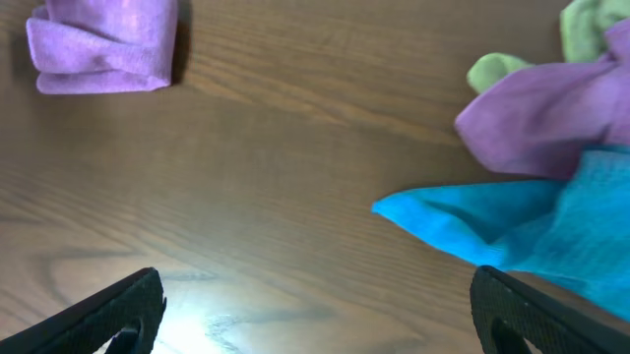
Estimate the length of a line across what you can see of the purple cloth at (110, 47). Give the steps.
Actual size: about 14.2 cm
Endpoints: (30, 47), (173, 47)
Apparent size = 173 - 30 = 143 px
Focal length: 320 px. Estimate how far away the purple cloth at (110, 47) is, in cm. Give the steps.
Depth = focal length * actual size / apparent size = 320 * 14.2 / 143 = 31.8 cm
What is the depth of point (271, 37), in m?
0.368
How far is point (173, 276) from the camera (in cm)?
30.4
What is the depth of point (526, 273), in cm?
28.2
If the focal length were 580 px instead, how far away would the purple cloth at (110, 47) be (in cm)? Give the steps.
Depth = focal length * actual size / apparent size = 580 * 14.2 / 143 = 57.6 cm
